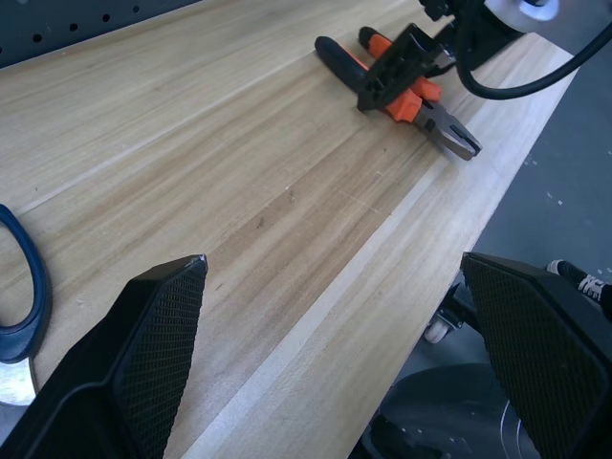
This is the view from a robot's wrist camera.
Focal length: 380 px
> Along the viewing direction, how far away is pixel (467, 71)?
Approximately 0.221 meters
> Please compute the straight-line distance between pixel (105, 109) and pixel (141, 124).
Approximately 0.024 meters
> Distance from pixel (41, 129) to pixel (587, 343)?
Approximately 0.261 meters
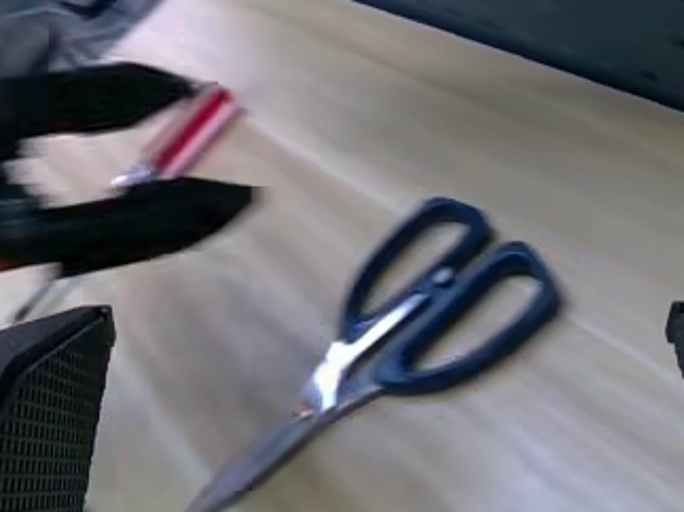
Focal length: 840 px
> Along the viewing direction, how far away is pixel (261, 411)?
Approximately 0.352 meters
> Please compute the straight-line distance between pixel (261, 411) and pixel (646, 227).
Approximately 0.170 meters
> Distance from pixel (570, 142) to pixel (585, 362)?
Approximately 0.107 meters
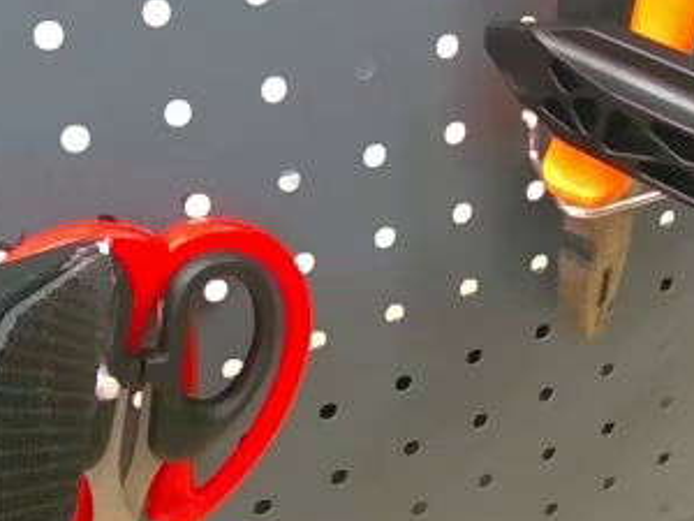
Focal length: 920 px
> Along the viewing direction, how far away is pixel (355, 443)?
Approximately 0.266 meters
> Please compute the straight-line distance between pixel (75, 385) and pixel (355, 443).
Approximately 0.179 meters
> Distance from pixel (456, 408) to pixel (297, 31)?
Approximately 0.128 meters
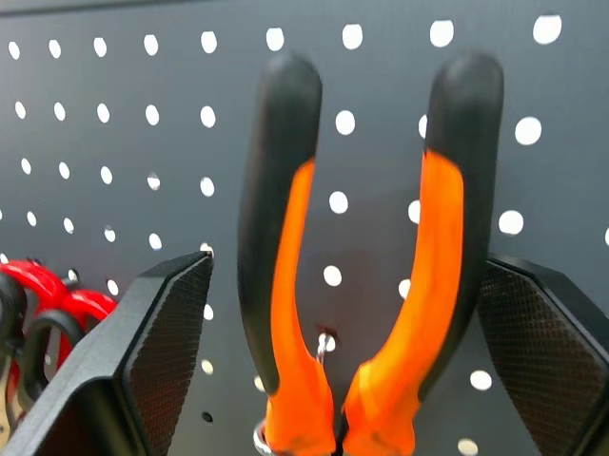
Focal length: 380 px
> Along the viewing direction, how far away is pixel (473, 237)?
Approximately 0.067 meters
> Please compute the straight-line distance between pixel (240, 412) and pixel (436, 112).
Approximately 0.132 meters
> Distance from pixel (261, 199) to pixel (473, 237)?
Approximately 0.038 meters
